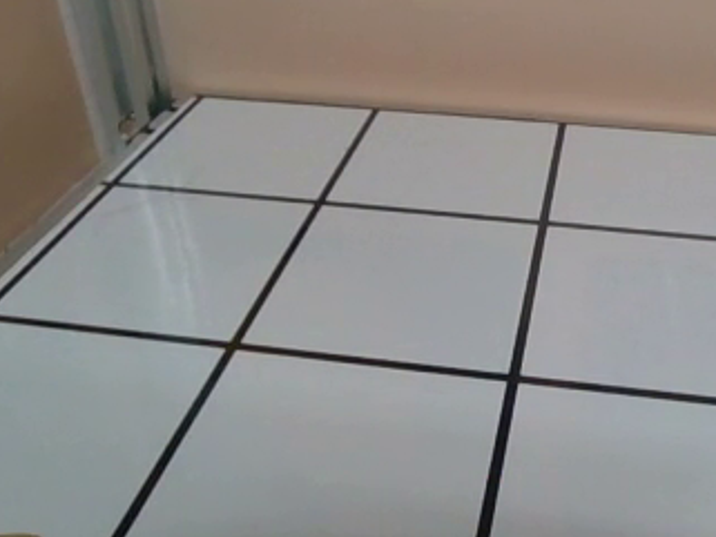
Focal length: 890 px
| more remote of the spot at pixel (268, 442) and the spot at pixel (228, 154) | the spot at pixel (228, 154) |
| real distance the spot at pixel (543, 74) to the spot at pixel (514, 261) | 6.8 inches |
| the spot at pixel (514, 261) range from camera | 13.7 inches |
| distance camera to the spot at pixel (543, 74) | 18.9 inches |
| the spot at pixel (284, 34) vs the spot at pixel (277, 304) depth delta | 6.9 inches |
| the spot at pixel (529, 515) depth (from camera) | 9.7 inches |
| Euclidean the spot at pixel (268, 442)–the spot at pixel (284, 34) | 11.8 inches |
